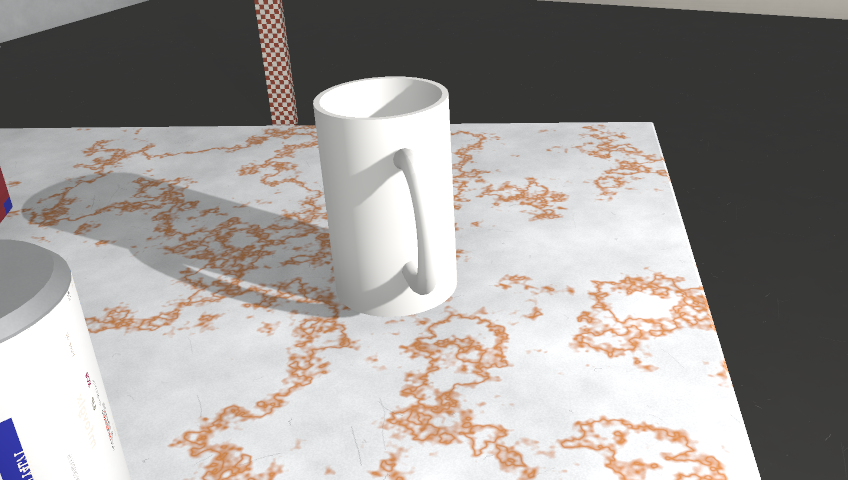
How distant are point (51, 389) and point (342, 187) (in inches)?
7.18

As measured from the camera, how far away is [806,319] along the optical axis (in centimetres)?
150.0

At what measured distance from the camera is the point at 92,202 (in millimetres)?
587

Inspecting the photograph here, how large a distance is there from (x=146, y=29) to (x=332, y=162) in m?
3.702

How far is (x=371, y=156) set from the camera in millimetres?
396

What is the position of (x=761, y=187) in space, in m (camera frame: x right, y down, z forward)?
(0.785, -0.122, 1.986)

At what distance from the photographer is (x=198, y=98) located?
2849 millimetres

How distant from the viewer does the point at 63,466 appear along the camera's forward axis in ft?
0.881

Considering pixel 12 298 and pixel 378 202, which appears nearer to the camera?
pixel 12 298

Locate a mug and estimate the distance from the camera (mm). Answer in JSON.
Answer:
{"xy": [383, 193], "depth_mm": 404}

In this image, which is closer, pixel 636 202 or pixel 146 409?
pixel 146 409

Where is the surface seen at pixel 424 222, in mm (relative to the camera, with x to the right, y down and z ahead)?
(0, -8, 375)

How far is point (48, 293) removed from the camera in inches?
10.16

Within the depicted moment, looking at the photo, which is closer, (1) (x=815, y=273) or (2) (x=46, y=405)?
(2) (x=46, y=405)

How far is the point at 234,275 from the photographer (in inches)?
19.06

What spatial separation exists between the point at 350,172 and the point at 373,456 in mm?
134

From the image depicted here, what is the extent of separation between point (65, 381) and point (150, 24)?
12.880 ft

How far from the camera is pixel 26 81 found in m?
3.158
